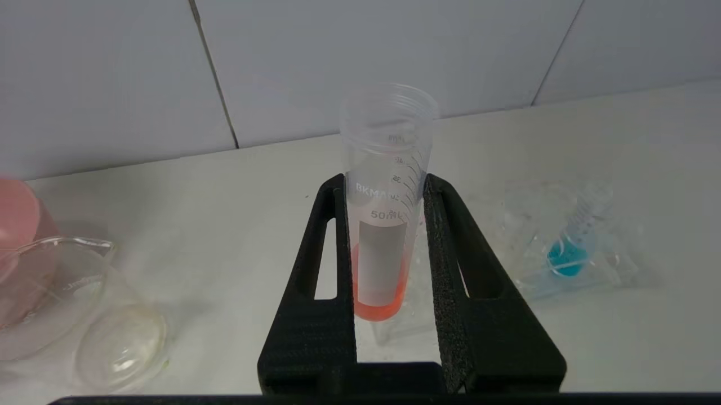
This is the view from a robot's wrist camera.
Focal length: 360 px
How far back from the pink bowl at pixel column 17, row 219 is the spot at pixel column 209, row 145 along the optical axis?
1: 353mm
2: 49mm
3: 183mm
4: 95mm

4

What depth does the camera see the spot at pixel column 175, row 52 at?
1: 95mm
2: 178mm
3: 332mm

3

how far away is the spot at pixel column 26, row 88 from the camera in this shot
1: 689mm
2: 324mm

2

I'm trying to figure out if the spot at pixel column 295, row 331 or the spot at pixel column 210, row 243 is closer to the camera. Which?
1: the spot at pixel column 295, row 331
2: the spot at pixel column 210, row 243

1

Quick one: depth of the spot at pixel column 216, row 314?
1: 168mm
2: 321mm

2

